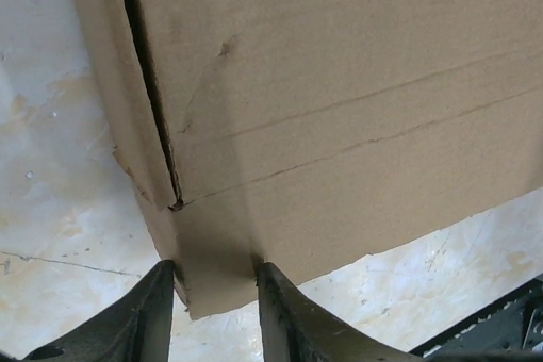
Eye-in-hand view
Is the cardboard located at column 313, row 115 beyond where the jaws end up after a 4.2 centimeters advance along their pointing direction? Write 1 for yes and 0 for no.
=> 0
Figure out whether the cardboard lies left or right of the hand.
=> Right.
